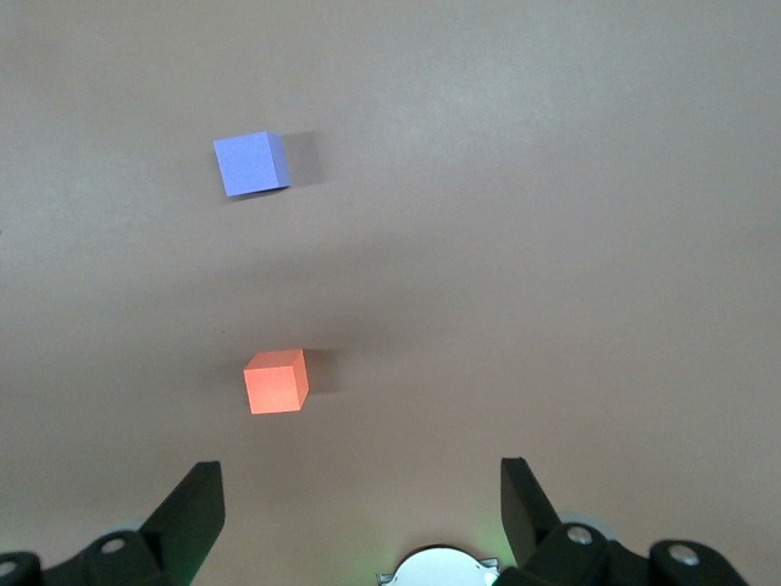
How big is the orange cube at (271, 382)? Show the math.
Real size ≈ 7.8 cm
Endpoints: (245, 385), (307, 379)
Size in pixels = √((307 - 245)² + (385 - 379)²) = 62 px
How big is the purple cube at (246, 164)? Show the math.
Real size ≈ 7.6 cm
Endpoints: (220, 170), (285, 157)
Size in pixels = √((285 - 220)² + (170 - 157)²) = 66 px
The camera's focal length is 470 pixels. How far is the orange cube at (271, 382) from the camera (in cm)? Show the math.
Distance = focal length · real size / size in pixels = 470 · 7.8 / 62 = 59.1 cm
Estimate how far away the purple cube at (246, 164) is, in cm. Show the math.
Distance = focal length · real size / size in pixels = 470 · 7.6 / 66 = 54.1 cm
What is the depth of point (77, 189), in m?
0.579
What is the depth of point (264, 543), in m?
0.713
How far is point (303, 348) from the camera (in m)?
0.629
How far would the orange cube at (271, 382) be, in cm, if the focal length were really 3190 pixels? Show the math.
Distance = focal length · real size / size in pixels = 3190 · 7.8 / 62 = 401.3 cm
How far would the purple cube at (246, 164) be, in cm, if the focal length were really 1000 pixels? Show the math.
Distance = focal length · real size / size in pixels = 1000 · 7.6 / 66 = 115.2 cm
